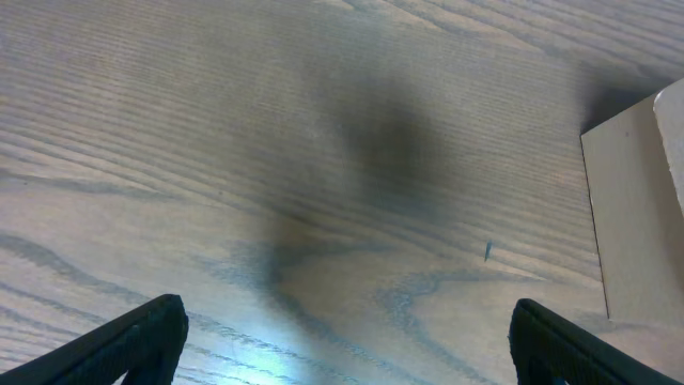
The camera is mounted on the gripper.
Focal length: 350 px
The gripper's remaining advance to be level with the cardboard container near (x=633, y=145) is 14 centimeters.
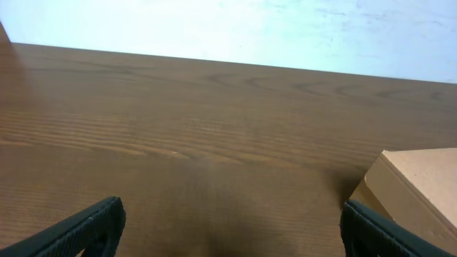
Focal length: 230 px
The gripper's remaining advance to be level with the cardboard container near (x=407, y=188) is 8 centimeters.
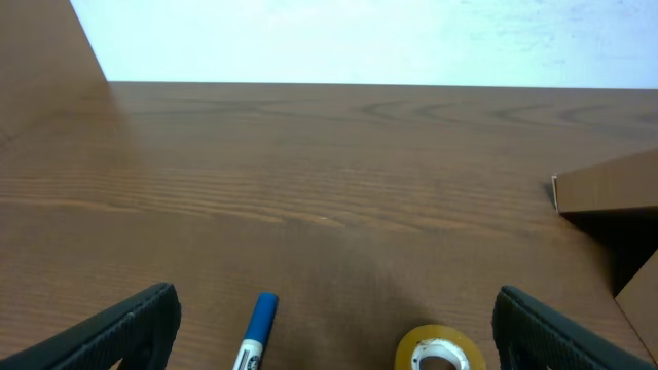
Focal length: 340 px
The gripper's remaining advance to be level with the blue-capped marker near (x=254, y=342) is 8 centimeters.
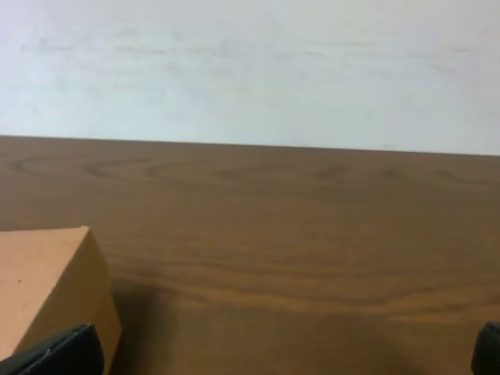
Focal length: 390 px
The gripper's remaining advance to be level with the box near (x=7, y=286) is 9 centimeters.
